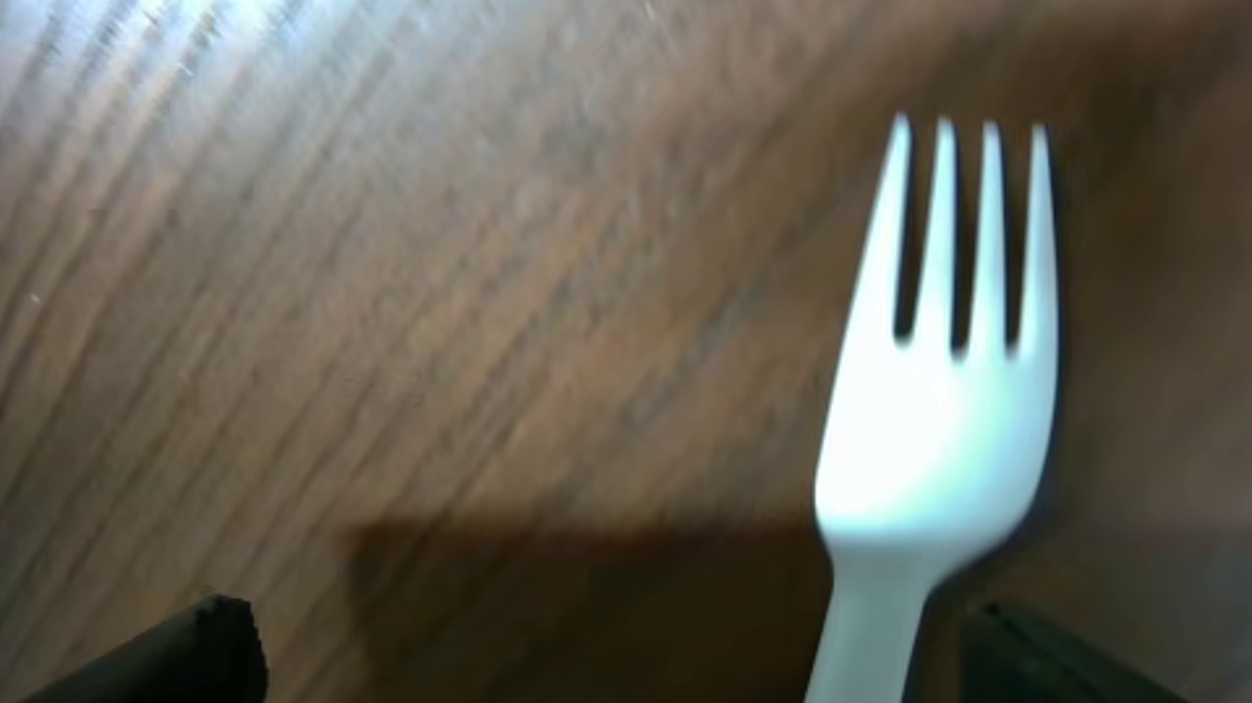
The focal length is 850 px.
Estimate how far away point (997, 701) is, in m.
0.085
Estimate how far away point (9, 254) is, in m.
0.102
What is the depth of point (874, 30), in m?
0.091
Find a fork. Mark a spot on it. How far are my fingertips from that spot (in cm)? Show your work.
Where the fingertips would meet: at (586, 647), depth ≈ 9.5 cm
Fork: at (939, 419), depth ≈ 9.7 cm
Forward = object depth - fingertip depth = 9.7 - 9.5 = 0.2 cm
Right of the fingertips ≈ 4.0 cm
Down from the fingertips ≈ -2.5 cm
Straight-line distance = √(forward² + right² + down²) = √(0.2² + 4.0² + (-2.5)²) = 4.7 cm
